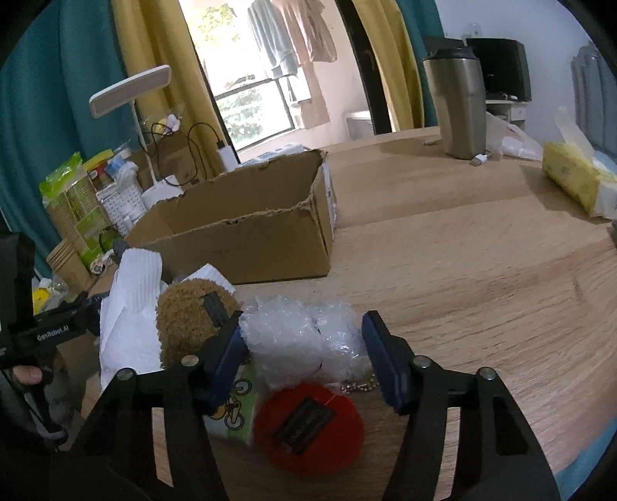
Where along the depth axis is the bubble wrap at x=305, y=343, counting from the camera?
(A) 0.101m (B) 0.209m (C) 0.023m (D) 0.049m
A
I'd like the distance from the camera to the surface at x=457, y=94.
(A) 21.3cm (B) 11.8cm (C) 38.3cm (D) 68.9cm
A
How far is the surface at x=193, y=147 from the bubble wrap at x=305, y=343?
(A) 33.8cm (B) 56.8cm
B
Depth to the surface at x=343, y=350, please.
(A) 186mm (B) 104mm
B
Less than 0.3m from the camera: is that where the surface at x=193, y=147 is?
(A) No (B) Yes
A
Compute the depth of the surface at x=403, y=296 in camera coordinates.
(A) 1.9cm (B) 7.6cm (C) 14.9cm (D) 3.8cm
C
